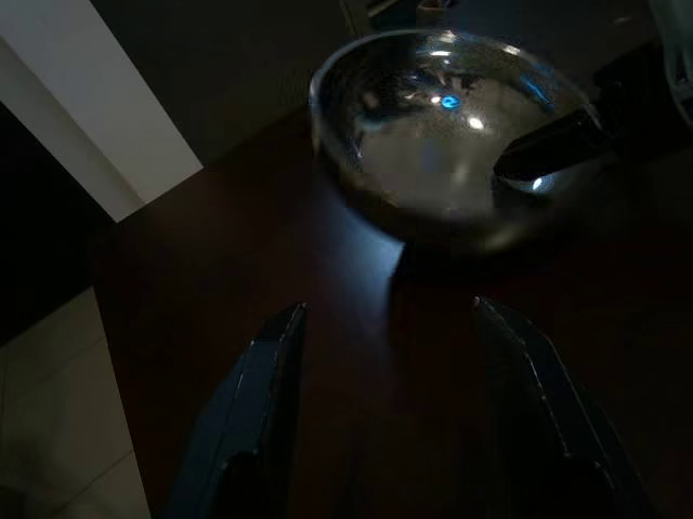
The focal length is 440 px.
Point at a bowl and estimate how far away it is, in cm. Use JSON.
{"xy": [448, 134], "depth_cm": 29.0}
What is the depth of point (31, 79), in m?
0.77
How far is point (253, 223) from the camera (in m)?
0.37
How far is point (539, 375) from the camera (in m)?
0.07
